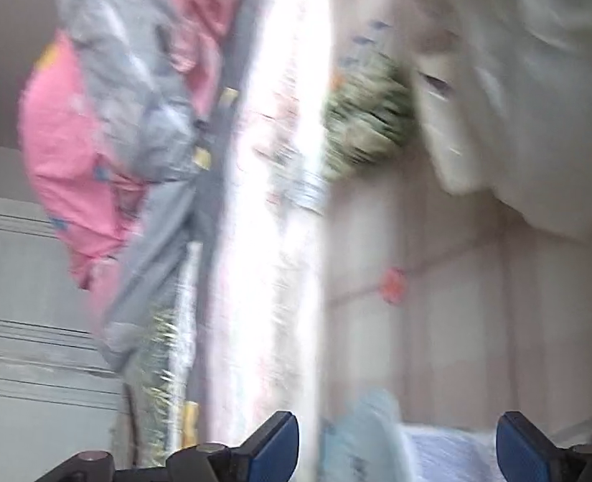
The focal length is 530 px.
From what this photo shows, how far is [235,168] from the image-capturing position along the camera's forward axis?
42.2 centimetres

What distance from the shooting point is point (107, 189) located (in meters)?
1.295

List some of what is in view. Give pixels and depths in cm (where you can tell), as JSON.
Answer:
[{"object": "green scrunchie", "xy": [369, 126], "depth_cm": 31.7}, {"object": "cup", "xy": [415, 478]}]

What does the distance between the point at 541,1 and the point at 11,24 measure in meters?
3.132

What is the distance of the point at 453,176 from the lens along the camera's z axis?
0.204 m

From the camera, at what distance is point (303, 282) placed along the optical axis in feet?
1.271

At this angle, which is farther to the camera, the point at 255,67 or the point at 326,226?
the point at 255,67

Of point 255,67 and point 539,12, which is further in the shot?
point 255,67

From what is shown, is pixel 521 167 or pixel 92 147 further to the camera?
pixel 92 147

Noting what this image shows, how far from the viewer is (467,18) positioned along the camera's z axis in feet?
0.507

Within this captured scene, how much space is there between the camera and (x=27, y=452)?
239.8 cm

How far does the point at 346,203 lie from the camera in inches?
15.03

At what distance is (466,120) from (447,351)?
0.387ft

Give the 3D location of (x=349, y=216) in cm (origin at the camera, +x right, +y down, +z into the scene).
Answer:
(3.7, -1.7, 37.2)

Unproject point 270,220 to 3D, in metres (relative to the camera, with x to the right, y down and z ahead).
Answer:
(-0.019, -0.015, 0.391)

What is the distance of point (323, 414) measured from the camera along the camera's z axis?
0.357 meters

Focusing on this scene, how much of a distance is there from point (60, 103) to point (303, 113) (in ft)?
3.086

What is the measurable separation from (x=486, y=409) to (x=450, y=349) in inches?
1.57
